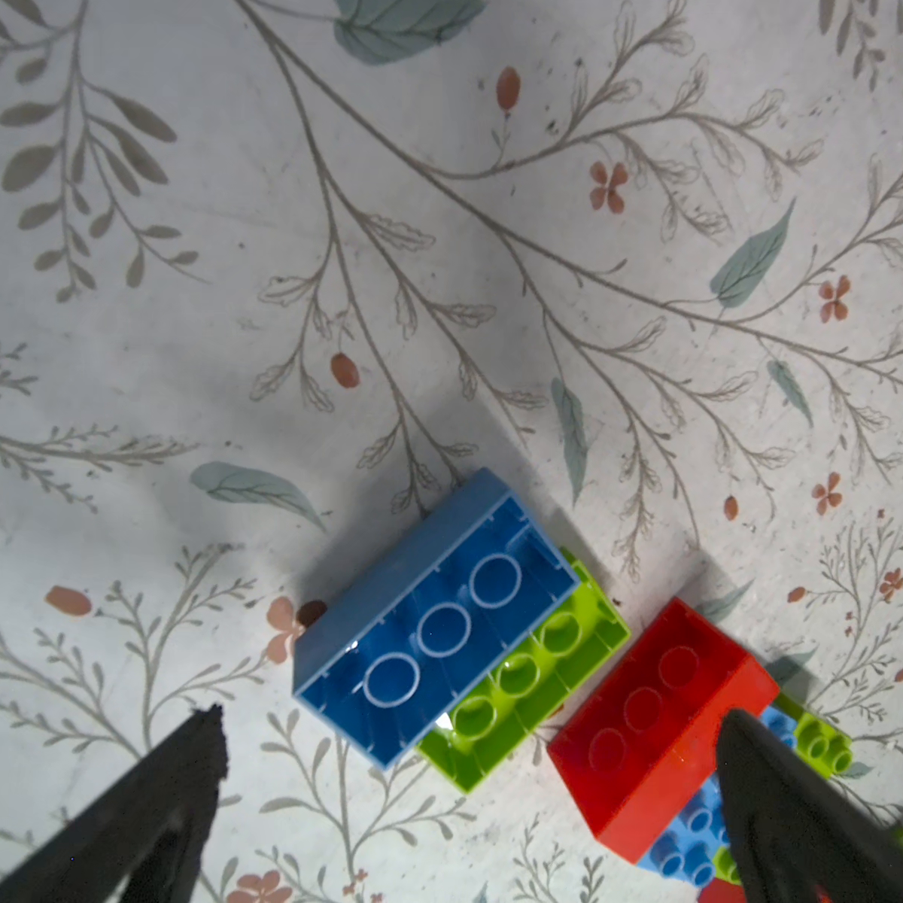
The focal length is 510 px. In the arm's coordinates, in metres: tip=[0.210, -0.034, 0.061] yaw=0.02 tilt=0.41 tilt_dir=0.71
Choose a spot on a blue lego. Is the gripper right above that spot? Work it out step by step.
Blue lego: at (469, 585)
Spot straight below the gripper: (432, 658)
Gap right in the picture ≈ 0.009 m
Gap up in the picture ≈ 0.016 m
Picture right, in the arm's axes = (cos(yaw), sin(yaw)) = (cos(0.02), sin(0.02)) = (1.000, 0.020)
Picture up, in the arm's axes = (-sin(yaw), cos(yaw)) = (-0.020, 1.000)
Move = gap right × picture right + gap up × picture up = 0.009 × (1.000, 0.020) + 0.016 × (-0.020, 1.000) = (0.009, 0.016) m
New position = tip + move = (0.210, -0.034) + (0.009, 0.016) = (0.219, -0.018) m
Distance to move = √(0.009² + 0.016²) = 0.018 m
Lined up (within 0.02 m)? 0.018 < 0.02, so yes
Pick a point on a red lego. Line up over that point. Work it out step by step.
Red lego: at (634, 750)
Spot straight below the gripper: (432, 658)
Gap right in the picture ≈ 0.059 m
Gap up in the picture ≈ -0.040 m
Picture right, in the arm's axes = (cos(yaw), sin(yaw)) = (cos(0.02), sin(0.02)) = (1.000, 0.020)
Picture up, in the arm's axes = (-sin(yaw), cos(yaw)) = (-0.020, 1.000)
Move = gap right × picture right + gap up × picture up = 0.059 × (1.000, 0.020) + (-0.040) × (-0.020, 1.000) = (0.060, -0.039) m
New position = tip + move = (0.210, -0.034) + (0.060, -0.039) = (0.270, -0.073) m
Distance to move = √(0.060² + (-0.039)²) = 0.072 m
Lined up to begin with (within 0.02 m)? 0.072 ≥ 0.02, so no
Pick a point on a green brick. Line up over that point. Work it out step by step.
Green brick: at (569, 647)
Spot straight below the gripper: (432, 658)
Gap right in the picture ≈ 0.042 m
Gap up in the picture ≈ -0.012 m (measured in the arm's xy plane; from this camera angle, the point appears above the landing spot)
Picture right, in the arm's axes = (cos(yaw), sin(yaw)) = (cos(0.02), sin(0.02)) = (1.000, 0.020)
Picture up, in the arm's axes = (-sin(yaw), cos(yaw)) = (-0.020, 1.000)
Move = gap right × picture right + gap up × picture up = 0.042 × (1.000, 0.020) + (-0.012) × (-0.020, 1.000) = (0.042, -0.011) m
New position = tip + move = (0.210, -0.034) + (0.042, -0.011) = (0.252, -0.045) m
Distance to move = √(0.042² + (-0.011)²) = 0.043 m
Lined up to begin with (within 0.02 m)? 0.043 ≥ 0.02, so no
